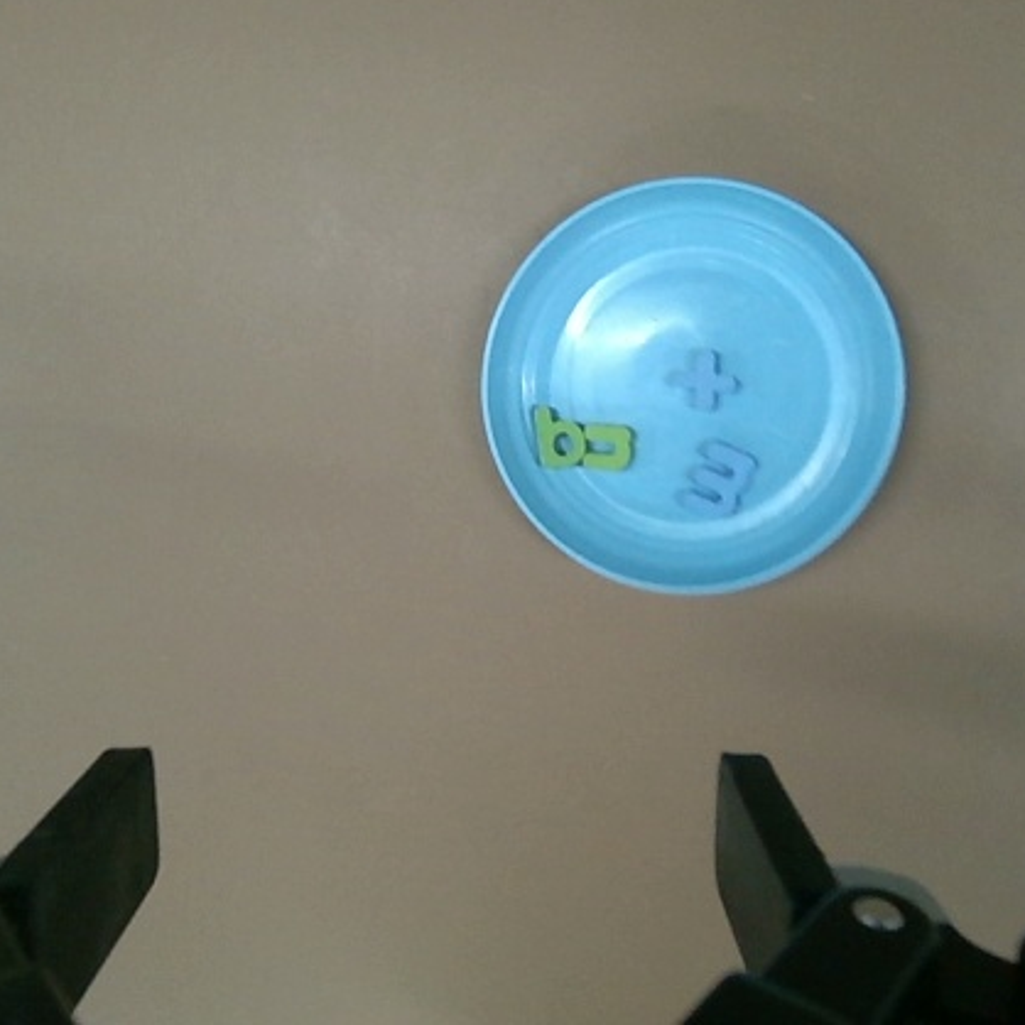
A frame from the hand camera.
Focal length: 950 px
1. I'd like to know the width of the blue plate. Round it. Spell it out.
twenty centimetres
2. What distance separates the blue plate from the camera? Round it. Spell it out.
forty-seven centimetres
